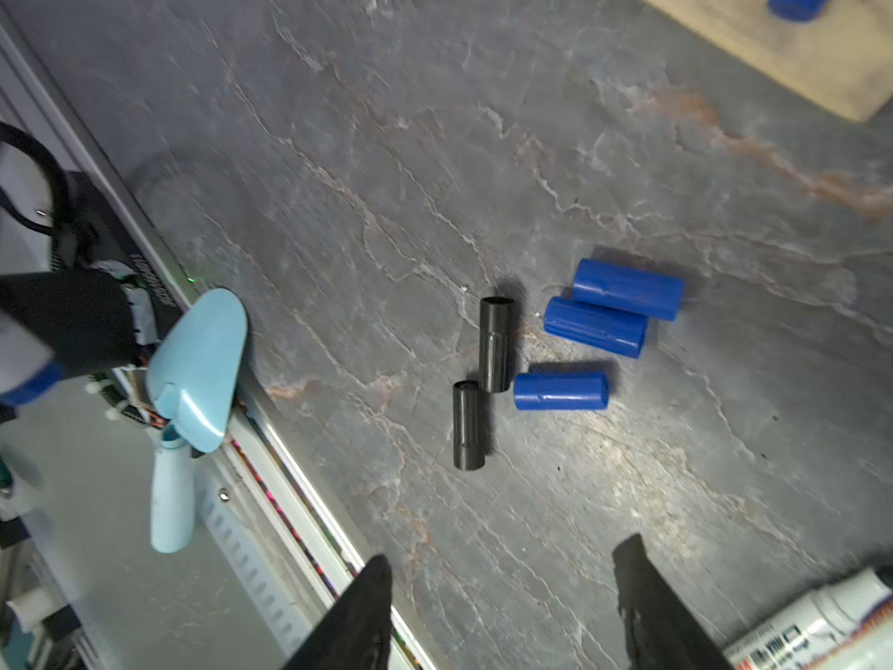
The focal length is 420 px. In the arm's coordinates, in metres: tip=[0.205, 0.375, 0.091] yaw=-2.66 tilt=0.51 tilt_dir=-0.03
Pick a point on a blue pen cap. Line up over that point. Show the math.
Blue pen cap: at (647, 293)
Going straight down, the gripper lands at: (591, 432)
Offset right in the image ≈ 0.019 m
Offset up in the image ≈ 0.053 m
Image right, in the arm's axes = (cos(yaw), sin(yaw)) = (cos(-2.66), sin(-2.66)) = (-0.886, -0.463)
Image up, in the arm's axes = (-sin(yaw), cos(yaw)) = (0.463, -0.886)
Move = offset right * image right + offset up * image up = 0.019 * (-0.886, -0.463) + 0.053 * (0.463, -0.886) = (0.008, -0.056) m
Goal = tip + move = (0.205, 0.375) + (0.008, -0.056) = (0.213, 0.319) m
Length of the move = sqrt(0.008^2 + (-0.056)^2) = 0.057 m
Lined up already (within 0.02 m)? 0.057 >= 0.02, so no
